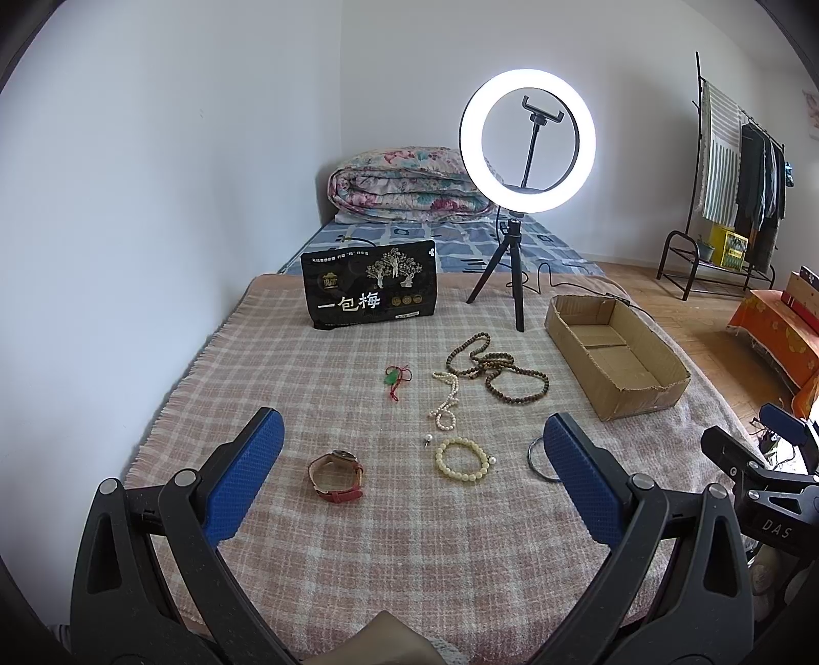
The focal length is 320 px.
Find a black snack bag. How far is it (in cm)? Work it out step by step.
Pixel: (353, 285)
Endpoints: (305, 292), (436, 274)
Size in pixels = √((436 - 305)² + (292 - 274)²) = 132 px
Physical size ≈ 23.5 cm
Depth = focal length · physical size / size in pixels = 320 · 23.5 / 132 = 57.0 cm
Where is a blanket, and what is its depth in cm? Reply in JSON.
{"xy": [413, 183], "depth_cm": 123.5}
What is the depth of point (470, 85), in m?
1.380
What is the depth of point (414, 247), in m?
0.541
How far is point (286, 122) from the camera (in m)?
0.798
